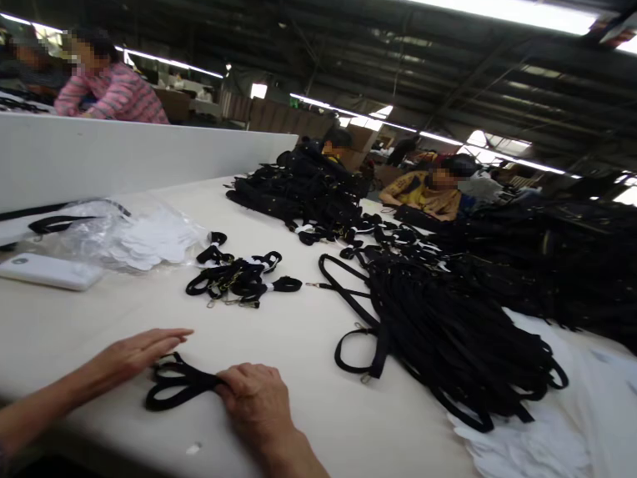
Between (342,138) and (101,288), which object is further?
(342,138)

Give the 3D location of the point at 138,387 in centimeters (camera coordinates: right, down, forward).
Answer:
(-26.0, 28.5, 34.6)

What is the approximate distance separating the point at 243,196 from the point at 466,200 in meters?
7.163

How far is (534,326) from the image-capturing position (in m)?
0.840

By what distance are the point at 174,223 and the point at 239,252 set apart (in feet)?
0.663

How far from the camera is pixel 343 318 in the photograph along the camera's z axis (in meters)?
0.618

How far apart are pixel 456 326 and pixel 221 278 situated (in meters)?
0.540

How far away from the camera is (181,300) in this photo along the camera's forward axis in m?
0.531

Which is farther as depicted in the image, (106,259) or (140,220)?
(140,220)

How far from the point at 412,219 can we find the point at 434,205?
37.4cm

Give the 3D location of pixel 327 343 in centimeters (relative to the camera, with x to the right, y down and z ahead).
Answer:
(1.7, 28.6, 53.5)

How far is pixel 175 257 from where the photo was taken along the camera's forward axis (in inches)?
24.13

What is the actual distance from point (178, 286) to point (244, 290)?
0.142 meters

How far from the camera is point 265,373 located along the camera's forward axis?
0.377 metres

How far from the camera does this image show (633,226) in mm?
932

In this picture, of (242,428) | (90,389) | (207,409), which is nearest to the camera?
(90,389)

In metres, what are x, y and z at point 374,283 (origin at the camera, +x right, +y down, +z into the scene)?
(0.157, 0.169, 0.764)

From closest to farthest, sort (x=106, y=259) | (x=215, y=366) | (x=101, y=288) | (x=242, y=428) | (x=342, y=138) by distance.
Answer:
1. (x=242, y=428)
2. (x=215, y=366)
3. (x=101, y=288)
4. (x=106, y=259)
5. (x=342, y=138)

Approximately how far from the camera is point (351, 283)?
759mm

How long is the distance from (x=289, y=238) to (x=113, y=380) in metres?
0.704

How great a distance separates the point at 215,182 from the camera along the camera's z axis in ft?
4.140

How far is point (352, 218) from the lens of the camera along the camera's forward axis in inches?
46.32

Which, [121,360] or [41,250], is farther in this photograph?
[41,250]
